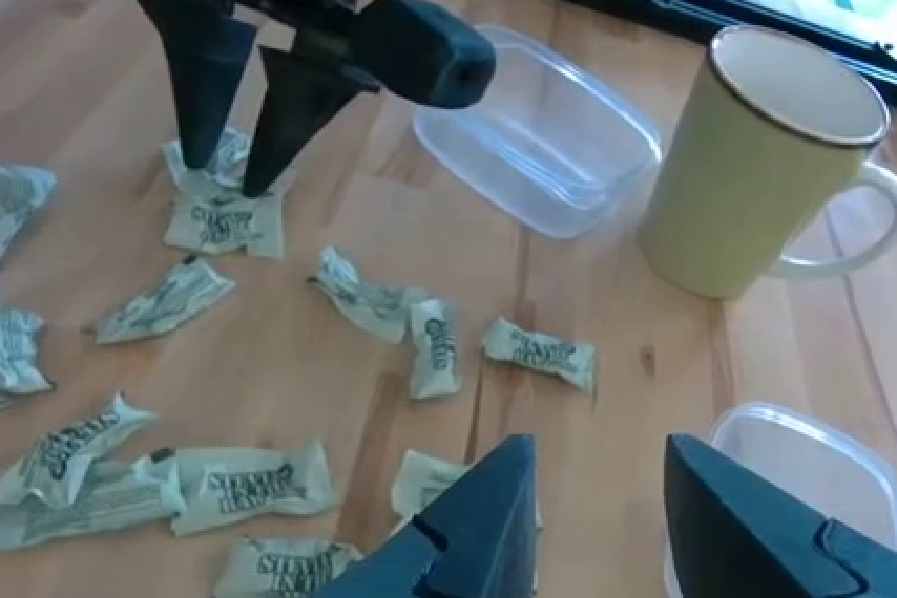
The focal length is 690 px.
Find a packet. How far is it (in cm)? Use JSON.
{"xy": [538, 351], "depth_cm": 32.4}
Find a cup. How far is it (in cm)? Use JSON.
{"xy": [786, 118], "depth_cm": 30.1}
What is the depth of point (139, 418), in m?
0.25
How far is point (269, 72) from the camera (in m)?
0.28
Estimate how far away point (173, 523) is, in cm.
23.8
